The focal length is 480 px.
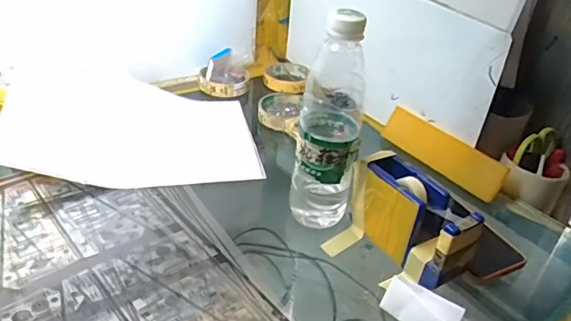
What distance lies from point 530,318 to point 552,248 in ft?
0.408

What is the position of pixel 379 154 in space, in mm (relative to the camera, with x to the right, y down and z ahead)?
(100, -6, 508)

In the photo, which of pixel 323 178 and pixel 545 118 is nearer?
pixel 323 178

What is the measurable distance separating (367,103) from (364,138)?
64mm

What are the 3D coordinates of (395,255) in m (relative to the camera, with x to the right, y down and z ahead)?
(0.113, 0.098, 0.485)

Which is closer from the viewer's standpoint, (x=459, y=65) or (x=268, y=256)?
(x=459, y=65)

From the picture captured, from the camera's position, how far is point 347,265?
74.3cm

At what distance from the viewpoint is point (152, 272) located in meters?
0.451

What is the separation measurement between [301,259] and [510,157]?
325 millimetres

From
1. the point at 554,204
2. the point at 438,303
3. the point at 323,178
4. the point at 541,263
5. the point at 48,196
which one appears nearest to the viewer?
the point at 438,303

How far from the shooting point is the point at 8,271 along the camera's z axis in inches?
17.34

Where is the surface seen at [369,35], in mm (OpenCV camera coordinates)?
(124, -185, 711)

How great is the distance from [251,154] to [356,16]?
28.2 centimetres

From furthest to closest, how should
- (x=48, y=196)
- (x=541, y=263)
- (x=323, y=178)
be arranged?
(x=541, y=263), (x=48, y=196), (x=323, y=178)

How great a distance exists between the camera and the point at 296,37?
87.9 centimetres

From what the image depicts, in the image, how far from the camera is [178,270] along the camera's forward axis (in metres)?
0.455

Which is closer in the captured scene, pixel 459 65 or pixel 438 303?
pixel 438 303

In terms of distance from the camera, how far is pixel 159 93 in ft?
2.349

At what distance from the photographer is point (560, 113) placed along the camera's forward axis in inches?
24.38

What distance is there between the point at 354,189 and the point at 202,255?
17.3 centimetres

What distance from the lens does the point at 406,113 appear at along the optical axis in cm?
69.9

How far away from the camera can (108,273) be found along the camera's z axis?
0.446 meters
